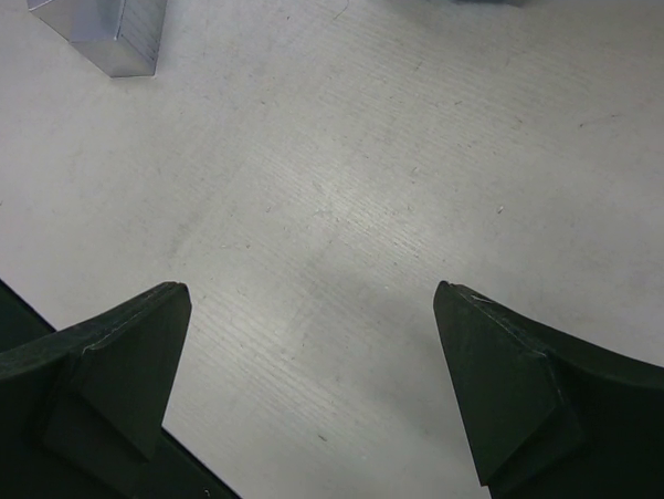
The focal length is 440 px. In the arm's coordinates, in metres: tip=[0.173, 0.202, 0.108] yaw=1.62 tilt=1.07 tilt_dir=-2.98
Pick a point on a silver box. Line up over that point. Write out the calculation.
Silver box: pixel (117, 29)
Spot straight below the gripper: (345, 299)
Offset right in the picture ≈ -0.141 m
Offset up in the picture ≈ 0.171 m
Picture right, in the arm's axes = (cos(yaw), sin(yaw)) = (cos(1.62), sin(1.62)) = (-0.049, 0.999)
Picture up, in the arm's axes = (-sin(yaw), cos(yaw)) = (-0.999, -0.049)
Move = offset right * picture right + offset up * picture up = -0.141 * (-0.049, 0.999) + 0.171 * (-0.999, -0.049) = (-0.164, -0.149) m
New position = tip + move = (0.173, 0.202) + (-0.164, -0.149) = (0.009, 0.053) m
Length of the move = sqrt((-0.164)^2 + (-0.149)^2) = 0.222 m
Already lined up (within 0.02 m)? 0.222 >= 0.02, so no
